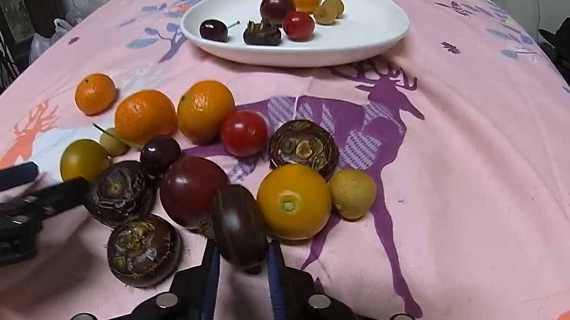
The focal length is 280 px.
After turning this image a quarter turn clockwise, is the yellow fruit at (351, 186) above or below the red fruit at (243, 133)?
Below.

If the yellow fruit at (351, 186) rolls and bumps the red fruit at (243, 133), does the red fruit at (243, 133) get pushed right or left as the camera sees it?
Left.

